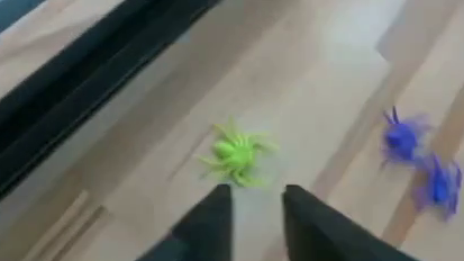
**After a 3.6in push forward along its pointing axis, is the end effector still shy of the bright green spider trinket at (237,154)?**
no

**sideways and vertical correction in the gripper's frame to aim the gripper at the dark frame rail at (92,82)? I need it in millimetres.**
left by 59mm, up by 30mm

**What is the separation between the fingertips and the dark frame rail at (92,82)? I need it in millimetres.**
74mm

